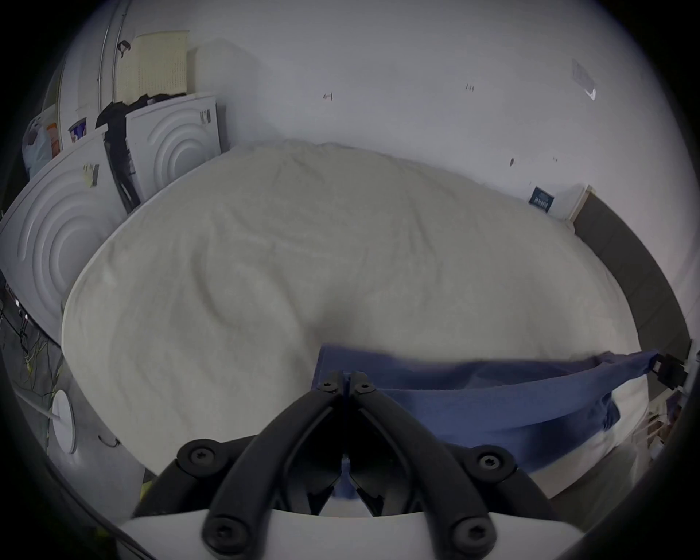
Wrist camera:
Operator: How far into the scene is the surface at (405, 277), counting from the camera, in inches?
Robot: Approximately 12.2 inches
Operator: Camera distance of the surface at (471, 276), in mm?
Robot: Approximately 334 millimeters
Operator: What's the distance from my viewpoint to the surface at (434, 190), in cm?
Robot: Approximately 58.3 centimeters
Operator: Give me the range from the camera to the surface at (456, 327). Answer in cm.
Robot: Approximately 26.2 centimeters
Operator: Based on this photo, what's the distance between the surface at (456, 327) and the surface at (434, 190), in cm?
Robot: Approximately 48.9 centimeters
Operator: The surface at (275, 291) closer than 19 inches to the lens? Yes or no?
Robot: Yes
